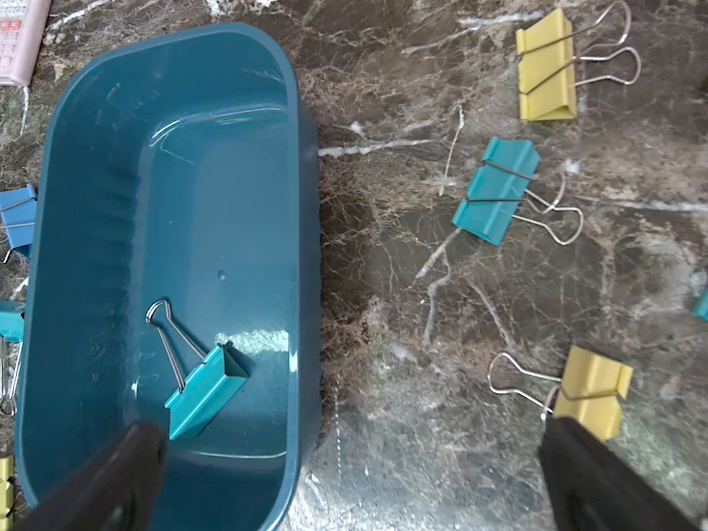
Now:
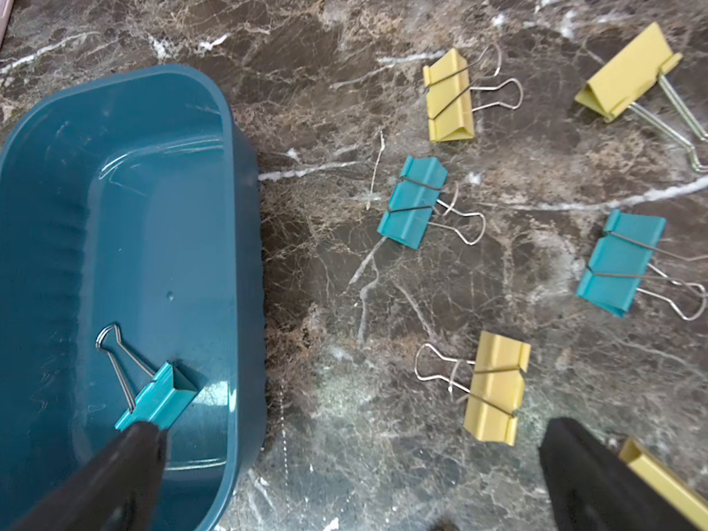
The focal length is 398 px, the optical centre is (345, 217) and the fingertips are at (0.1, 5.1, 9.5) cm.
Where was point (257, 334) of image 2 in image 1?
[314, 325]
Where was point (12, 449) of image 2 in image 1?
[65, 419]
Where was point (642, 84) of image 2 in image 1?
out of view
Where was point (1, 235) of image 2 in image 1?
[53, 201]
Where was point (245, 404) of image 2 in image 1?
[305, 400]
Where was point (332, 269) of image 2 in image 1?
[396, 260]
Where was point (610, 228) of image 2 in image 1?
out of view
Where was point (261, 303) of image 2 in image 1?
[319, 292]
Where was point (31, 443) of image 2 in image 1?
[83, 415]
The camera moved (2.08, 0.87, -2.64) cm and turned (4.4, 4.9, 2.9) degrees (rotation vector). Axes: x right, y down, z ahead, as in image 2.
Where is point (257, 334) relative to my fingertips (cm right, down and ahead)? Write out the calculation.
In image 1: (314, 325)
Lens distortion: small
Corrected for the turn = (314, 325) rotated by (-4.4, -4.9, -2.9) degrees = (285, 362)
Parallax in x = 285 - 257 = 28 px
Pixels from centre = 285 - 345 = -60 px
Depth = (focal length * move right - pixels from centre * move ahead) / parallax = (398 * 2.08 - (-60) * (-2.64)) / 28 = (827.84 - 158.4) / 28 = 669.44 / 28 = 23.9 cm
Right of the camera ~ -5.3 cm
Down from the camera ~ 6.5 cm
Offset = (right, down, depth) - fingertips = (-5.3, 6.5, 23.9) - (0.1, 5.1, 9.5) = (-5.4, 1.4, 14.4) cm
Would the fingertips close on that exact spot? no
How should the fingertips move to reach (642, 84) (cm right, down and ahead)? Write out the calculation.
In image 1: out of view, so can't triangulate
Depth ~ 23.3 cm
Right of the camera ~ 17.4 cm
Down from the camera ~ -7.3 cm
Offset = (right, down, depth) - fingertips = (17.4, -7.3, 23.3) - (0.1, 5.1, 9.5) = (17.3, -12.4, 13.8) cm
Would the fingertips close on that exact spot? no
